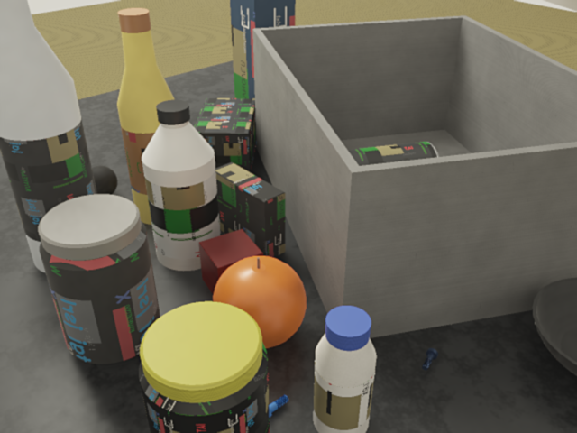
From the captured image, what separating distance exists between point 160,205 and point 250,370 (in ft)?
0.819

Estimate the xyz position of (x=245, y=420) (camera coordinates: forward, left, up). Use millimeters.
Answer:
(359, 27, -128)

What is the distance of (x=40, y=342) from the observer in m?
0.505

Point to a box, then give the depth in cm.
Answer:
(251, 208), 58.4 cm

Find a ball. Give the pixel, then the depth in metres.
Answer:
(105, 179), 0.689 metres

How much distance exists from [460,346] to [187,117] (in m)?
0.320

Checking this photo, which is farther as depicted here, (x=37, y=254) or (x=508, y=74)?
(x=508, y=74)

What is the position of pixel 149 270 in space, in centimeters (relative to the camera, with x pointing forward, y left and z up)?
(46.9, 11.4, -4.4)

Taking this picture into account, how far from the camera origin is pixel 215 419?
13.50 inches

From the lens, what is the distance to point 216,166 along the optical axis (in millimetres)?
751

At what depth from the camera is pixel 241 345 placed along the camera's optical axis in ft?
1.178

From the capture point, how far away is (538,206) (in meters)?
0.471

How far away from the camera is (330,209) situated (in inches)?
18.91

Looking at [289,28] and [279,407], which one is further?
[289,28]

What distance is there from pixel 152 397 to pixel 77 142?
28.2 cm

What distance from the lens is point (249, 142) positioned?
0.737 metres

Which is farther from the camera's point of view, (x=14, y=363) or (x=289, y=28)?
(x=289, y=28)

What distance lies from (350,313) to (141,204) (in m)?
0.345

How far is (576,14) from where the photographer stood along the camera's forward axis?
454.1cm
